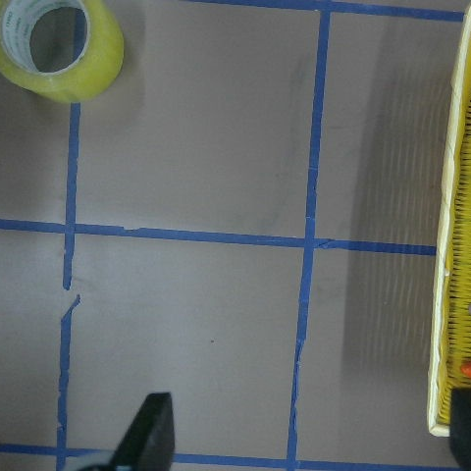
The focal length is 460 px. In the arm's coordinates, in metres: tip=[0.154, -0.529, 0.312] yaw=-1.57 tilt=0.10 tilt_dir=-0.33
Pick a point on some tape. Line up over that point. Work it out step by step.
Tape: pixel (10, 20)
Where the gripper would land: (279, 290)
Error right in the image ≈ -0.240 m
Error up in the image ≈ 0.259 m
Image right, in the arm's axes = (cos(yaw), sin(yaw)) = (cos(-1.57), sin(-1.57)) = (0.001, -1.000)
Image up, in the arm's axes = (-sin(yaw), cos(yaw)) = (1.000, 0.001)
Move = error right · image right + error up · image up = -0.240 · (0.001, -1.000) + 0.259 · (1.000, 0.001) = (0.259, 0.240) m
Target = tip + move = (0.154, -0.529) + (0.259, 0.240) = (0.413, -0.289) m
Length of the move = √(0.259² + 0.240²) = 0.353 m
Lined up before the move (within 0.02 m)? 0.353 ≥ 0.02, so no
